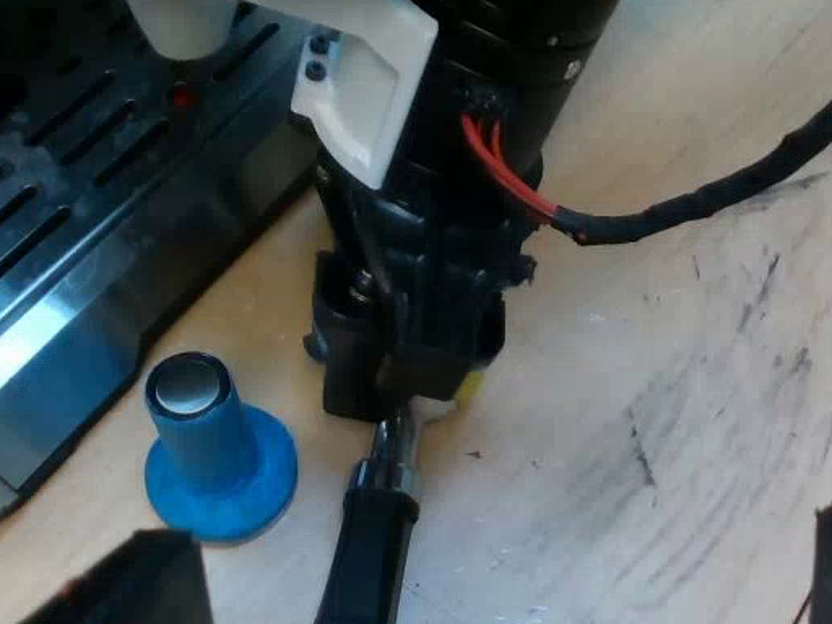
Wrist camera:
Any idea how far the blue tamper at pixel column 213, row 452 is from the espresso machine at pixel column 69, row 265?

8.1 centimeters

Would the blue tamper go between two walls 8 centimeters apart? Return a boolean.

true

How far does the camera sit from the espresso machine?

32.2 centimeters

